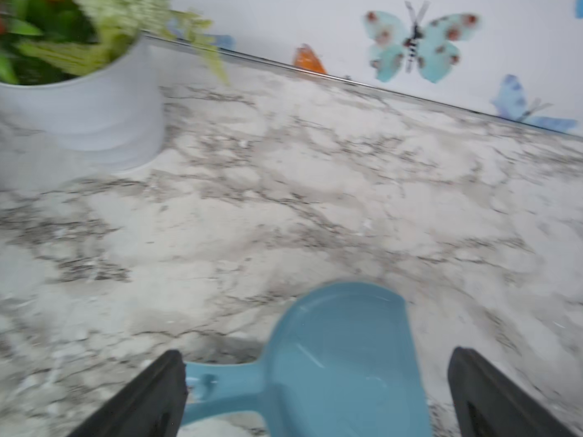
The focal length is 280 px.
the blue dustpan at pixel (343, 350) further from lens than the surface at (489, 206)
No
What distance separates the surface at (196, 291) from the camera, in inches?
10.6 in
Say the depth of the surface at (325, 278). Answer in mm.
275 mm
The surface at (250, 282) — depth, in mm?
273 mm
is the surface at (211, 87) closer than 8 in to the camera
No
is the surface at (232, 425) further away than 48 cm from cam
No
